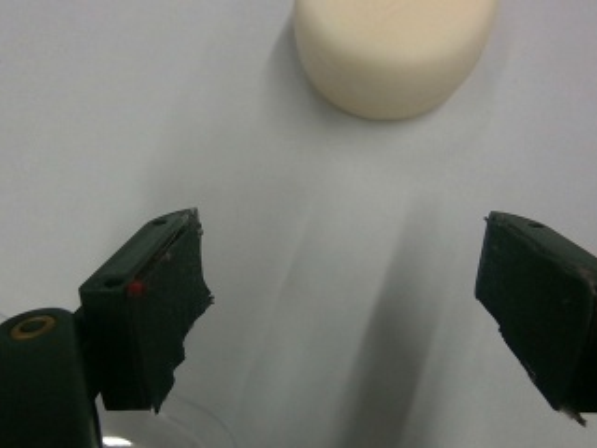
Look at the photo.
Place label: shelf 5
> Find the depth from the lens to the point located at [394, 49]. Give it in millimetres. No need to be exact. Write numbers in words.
One hundred eighteen millimetres
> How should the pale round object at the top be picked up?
Hold it gently by opposite sides, without squeezing hard, in case it is soft.
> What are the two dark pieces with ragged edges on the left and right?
The gripper's jaws
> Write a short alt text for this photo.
A smooth, cream-coloured rounded object sits on a pale, slightly shiny surface.
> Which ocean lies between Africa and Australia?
The Indian Ocean lies between Africa and Australia.
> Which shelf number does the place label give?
Shelf 5
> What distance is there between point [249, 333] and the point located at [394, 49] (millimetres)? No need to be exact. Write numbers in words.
One hundred one millimetres
